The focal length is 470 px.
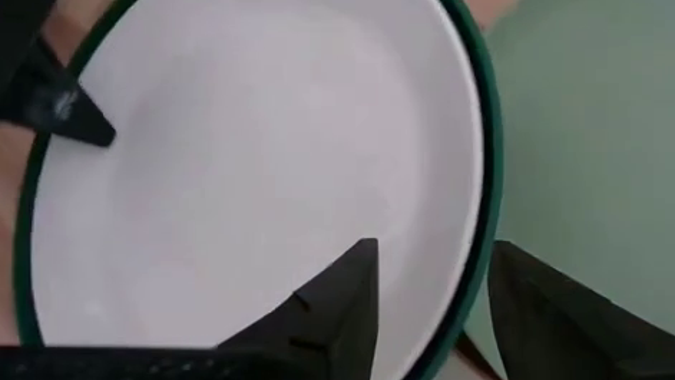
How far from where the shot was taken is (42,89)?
0.739 ft

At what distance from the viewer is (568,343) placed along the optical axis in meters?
0.07

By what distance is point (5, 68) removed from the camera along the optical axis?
0.506 feet

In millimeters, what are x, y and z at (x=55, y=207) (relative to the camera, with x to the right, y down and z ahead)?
(-150, 9, 262)

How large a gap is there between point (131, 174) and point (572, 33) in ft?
0.81

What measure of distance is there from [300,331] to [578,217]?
7.19 inches

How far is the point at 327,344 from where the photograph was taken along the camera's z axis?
0.06 metres

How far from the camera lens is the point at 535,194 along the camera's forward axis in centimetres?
21.4

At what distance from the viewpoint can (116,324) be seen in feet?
0.80

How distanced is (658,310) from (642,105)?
0.311 feet

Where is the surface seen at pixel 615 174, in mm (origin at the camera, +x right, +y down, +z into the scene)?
(130, -7, 204)

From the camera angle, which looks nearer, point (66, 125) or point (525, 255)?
point (525, 255)

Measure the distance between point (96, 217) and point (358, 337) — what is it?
230mm

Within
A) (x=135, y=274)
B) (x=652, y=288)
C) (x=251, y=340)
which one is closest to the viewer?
(x=251, y=340)

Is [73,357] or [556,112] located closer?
[73,357]

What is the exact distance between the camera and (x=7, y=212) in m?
0.33

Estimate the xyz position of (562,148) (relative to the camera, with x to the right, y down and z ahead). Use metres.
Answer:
(0.109, -0.020, 0.214)

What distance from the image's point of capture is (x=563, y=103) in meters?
0.22

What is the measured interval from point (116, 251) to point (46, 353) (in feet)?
0.79

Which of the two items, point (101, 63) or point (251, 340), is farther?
point (101, 63)

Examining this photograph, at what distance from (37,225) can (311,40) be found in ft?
0.57

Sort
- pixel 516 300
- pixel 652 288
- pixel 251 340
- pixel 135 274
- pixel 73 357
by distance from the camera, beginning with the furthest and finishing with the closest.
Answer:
1. pixel 135 274
2. pixel 652 288
3. pixel 516 300
4. pixel 251 340
5. pixel 73 357

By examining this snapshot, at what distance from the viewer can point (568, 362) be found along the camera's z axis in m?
0.07
